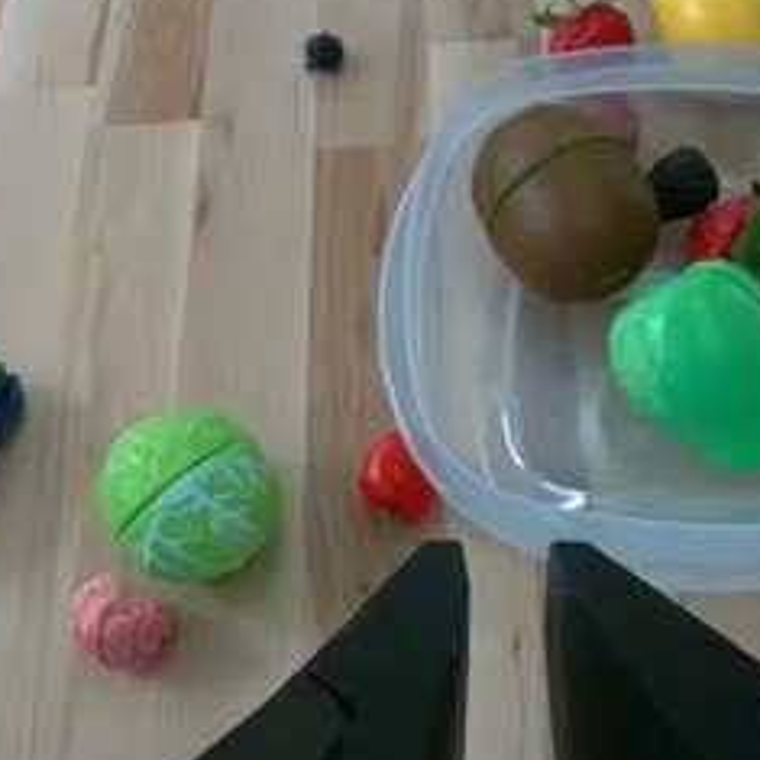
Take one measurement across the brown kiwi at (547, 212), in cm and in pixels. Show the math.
Actual size ~ 5.4 cm
Edges: (488, 242), (642, 165)
Apparent size = sqrt((642 - 488)**2 + (242 - 165)**2) = 172 px
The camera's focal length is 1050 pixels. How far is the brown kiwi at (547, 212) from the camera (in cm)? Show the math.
Distance = focal length * actual size / apparent size = 1050 * 5.4 / 172 = 33.0 cm
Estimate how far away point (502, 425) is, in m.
0.330
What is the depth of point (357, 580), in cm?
31.2
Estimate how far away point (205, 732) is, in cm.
29.5
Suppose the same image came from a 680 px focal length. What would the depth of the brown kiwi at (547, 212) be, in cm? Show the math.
Distance = focal length * actual size / apparent size = 680 * 5.4 / 172 = 21.3 cm
